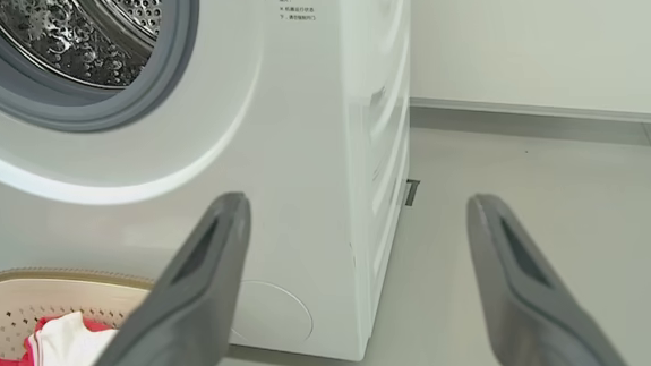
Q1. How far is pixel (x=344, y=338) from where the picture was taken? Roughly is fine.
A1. Approximately 63 cm

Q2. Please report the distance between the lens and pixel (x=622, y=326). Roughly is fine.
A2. Approximately 71 cm

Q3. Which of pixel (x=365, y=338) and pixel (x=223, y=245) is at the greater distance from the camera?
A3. Pixel (x=365, y=338)

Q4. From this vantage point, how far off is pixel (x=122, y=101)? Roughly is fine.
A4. Approximately 54 cm

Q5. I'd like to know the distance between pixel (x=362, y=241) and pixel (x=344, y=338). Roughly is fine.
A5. Approximately 12 cm

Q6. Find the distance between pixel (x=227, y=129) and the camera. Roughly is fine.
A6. Approximately 53 cm

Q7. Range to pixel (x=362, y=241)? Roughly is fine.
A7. Approximately 59 cm

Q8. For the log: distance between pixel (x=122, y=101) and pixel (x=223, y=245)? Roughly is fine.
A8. Approximately 49 cm

